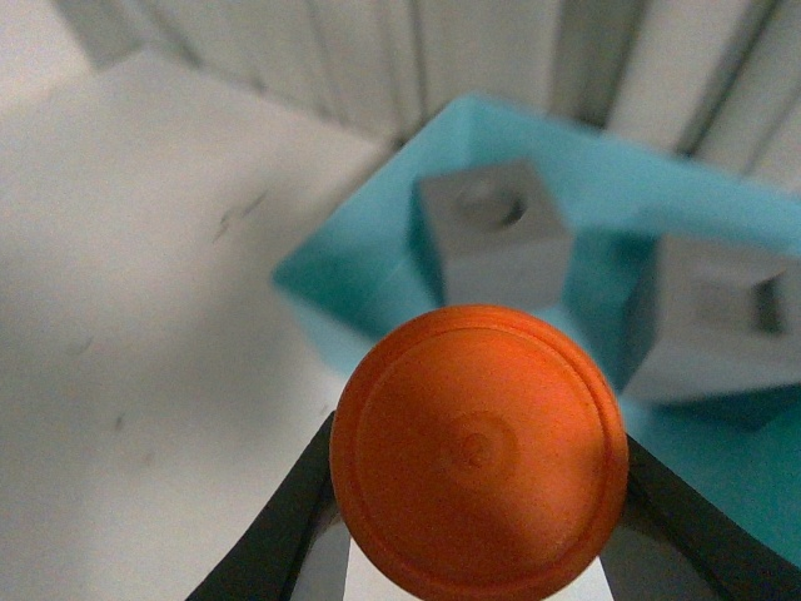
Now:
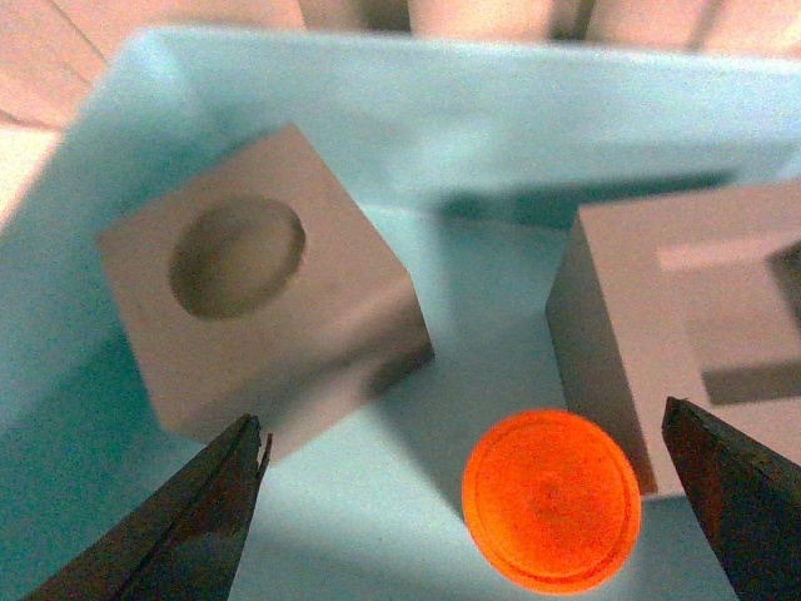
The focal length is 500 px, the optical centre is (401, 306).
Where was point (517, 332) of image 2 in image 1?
[603, 311]
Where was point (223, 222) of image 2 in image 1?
[481, 192]
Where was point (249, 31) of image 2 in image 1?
[517, 113]
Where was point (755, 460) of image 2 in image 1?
on the gripper
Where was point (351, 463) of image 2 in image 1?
hidden
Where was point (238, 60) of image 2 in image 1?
[503, 125]
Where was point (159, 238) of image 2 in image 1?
[448, 191]
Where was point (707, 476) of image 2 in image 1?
on the gripper
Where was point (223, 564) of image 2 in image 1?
on the gripper
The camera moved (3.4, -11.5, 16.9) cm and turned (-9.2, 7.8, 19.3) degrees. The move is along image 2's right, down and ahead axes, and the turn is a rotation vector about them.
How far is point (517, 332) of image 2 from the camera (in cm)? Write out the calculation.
Same point in image 1: (603, 311)
Lens distortion: small
Corrected for the turn = (603, 311) rotated by (9.2, -7.8, -19.3) degrees = (509, 178)
Shift in y = 178 - 332 = -154 px
Pixels from centre = 178 - 306 = -128 px
Depth = (focal length * move down - pixels from centre * move ahead) / shift = (500 * (-11.5) - (-128) * 16.9) / (-154) = (-5750 - (-2163.2)) / (-154) = -3586.8 / (-154) = 23.3 cm
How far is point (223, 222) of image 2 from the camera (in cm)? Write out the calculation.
Same point in image 1: (481, 192)
Lens distortion: small
Corrected for the turn = (481, 192) rotated by (9.2, -7.8, -19.3) degrees = (358, 96)
Shift in x = 358 - 223 = 135 px
Pixels from centre = 358 - 401 = -43 px
Depth = (focal length * move right - pixels from centre * move ahead) / shift = (500 * 3.4 - (-43) * 16.9) / 135 = (1700 - (-726.7)) / 135 = 2426.7 / 135 = 18.0 cm
